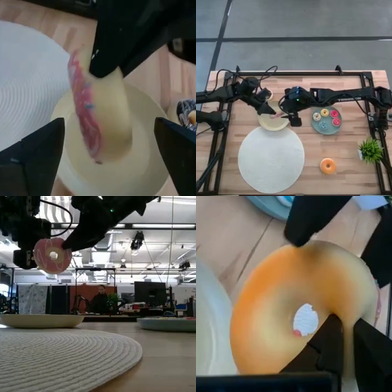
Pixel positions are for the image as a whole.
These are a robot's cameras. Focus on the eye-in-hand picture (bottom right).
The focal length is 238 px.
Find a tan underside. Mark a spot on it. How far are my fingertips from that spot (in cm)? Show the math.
Where the fingertips would meet: pixel (349, 326), depth ~ 11.0 cm
Tan underside: pixel (274, 309), depth ~ 11.6 cm
Forward = object depth - fingertip depth = 11.6 - 11.0 = 0.6 cm
Right of the fingertips ~ -3.6 cm
Down from the fingertips ~ -0.7 cm
Distance = sqrt(forward**2 + right**2 + down**2) = sqrt(0.6**2 + (-3.6)**2 + (-0.7)**2) = 3.7 cm
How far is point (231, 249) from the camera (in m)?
0.28
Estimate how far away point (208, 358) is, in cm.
22.3
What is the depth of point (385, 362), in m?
0.07
